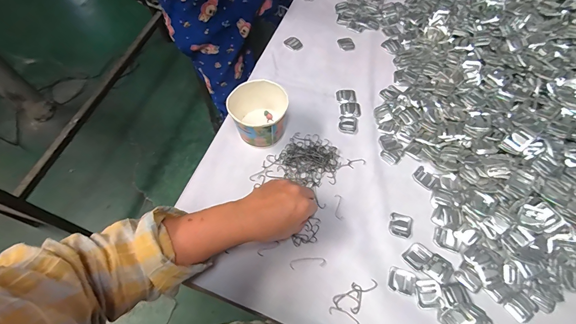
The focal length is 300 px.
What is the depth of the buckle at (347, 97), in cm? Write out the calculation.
Opposite edges: (335, 96), (356, 96)
True span ≈ 3.8 cm
Apparent span = 356 - 335 = 21 px
Distance = focal length * true span / apparent span = 300 * 3.8 / 21 = 54.3 cm
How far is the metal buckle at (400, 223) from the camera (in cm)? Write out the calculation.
Opposite edges: (389, 222), (411, 228)
True span ≈ 3.4 cm
Apparent span = sqrt((411 - 389)^2 + (228 - 222)^2) = 23 px
Distance = focal length * true span / apparent span = 300 * 3.4 / 23 = 44.3 cm
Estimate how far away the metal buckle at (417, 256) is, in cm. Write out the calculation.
Opposite edges: (409, 247), (427, 264)
True span ≈ 3.4 cm
Apparent span = sqrt((427 - 409)^2 + (264 - 247)^2) = 25 px
Distance = focal length * true span / apparent span = 300 * 3.4 / 25 = 40.8 cm
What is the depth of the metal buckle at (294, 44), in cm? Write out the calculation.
Opposite edges: (286, 39), (302, 48)
True span ≈ 3.9 cm
Apparent span = sqrt((302 - 286)^2 + (48 - 39)^2) = 18 px
Distance = focal length * true span / apparent span = 300 * 3.9 / 18 = 65.0 cm
